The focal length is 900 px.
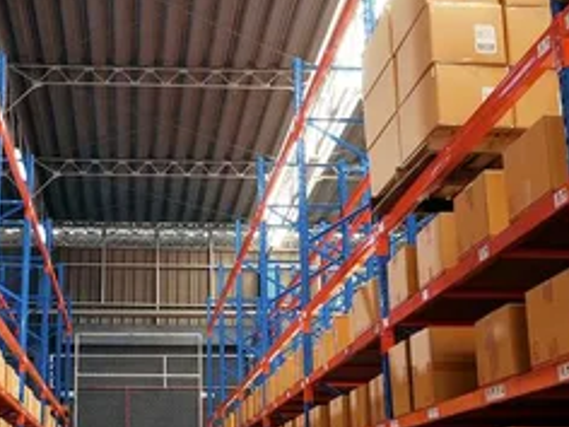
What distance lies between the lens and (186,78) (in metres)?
15.8

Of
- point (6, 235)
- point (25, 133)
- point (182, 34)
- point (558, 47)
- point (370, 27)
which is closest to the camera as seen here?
point (558, 47)

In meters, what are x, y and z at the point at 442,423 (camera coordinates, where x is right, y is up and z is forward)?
(1.04, -1.40, 6.12)

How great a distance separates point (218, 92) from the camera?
16.6 m

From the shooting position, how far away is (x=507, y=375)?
4.70 meters

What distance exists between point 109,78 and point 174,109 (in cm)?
178

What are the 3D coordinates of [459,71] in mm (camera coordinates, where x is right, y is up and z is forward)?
(1006, 829, 5567)

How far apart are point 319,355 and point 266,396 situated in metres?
3.40

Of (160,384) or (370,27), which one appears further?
(160,384)

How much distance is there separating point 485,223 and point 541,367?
0.96 m

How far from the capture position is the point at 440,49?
219 inches

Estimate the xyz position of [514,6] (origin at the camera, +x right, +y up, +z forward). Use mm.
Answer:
(1366, 1246, 5807)

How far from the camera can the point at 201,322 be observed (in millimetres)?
23617

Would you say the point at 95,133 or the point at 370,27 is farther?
the point at 95,133

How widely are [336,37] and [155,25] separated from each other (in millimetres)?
5703

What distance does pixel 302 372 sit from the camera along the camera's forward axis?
10.1 metres

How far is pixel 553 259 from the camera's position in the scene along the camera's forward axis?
5058 mm

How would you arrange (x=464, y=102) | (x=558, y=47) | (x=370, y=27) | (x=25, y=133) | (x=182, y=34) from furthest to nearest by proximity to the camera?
(x=25, y=133)
(x=182, y=34)
(x=370, y=27)
(x=464, y=102)
(x=558, y=47)

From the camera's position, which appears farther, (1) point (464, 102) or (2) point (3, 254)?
(2) point (3, 254)

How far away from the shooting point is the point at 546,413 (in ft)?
19.5

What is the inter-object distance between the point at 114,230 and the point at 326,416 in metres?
15.2

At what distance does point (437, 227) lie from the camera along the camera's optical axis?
563cm

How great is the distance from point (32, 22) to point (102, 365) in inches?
423
